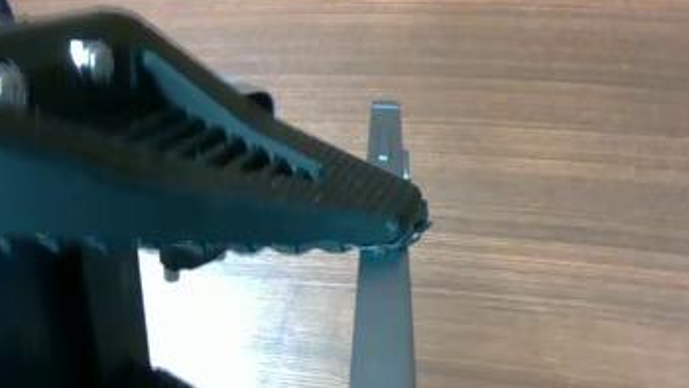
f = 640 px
[request] In terms of distance from the camera, by what margin does point (52, 286) exceed point (166, 180)? Roughly is fine.
[reply] approx. 5cm
[request] depth of point (453, 363)
Roughly is fine.
[reply] approx. 41cm
[request] Estimate the true distance between point (638, 270) and point (487, 318). Roughly is fine.
[reply] approx. 11cm
[request] how far away is point (349, 320) from the camera in this shot
Roughly is fine.
[reply] approx. 44cm
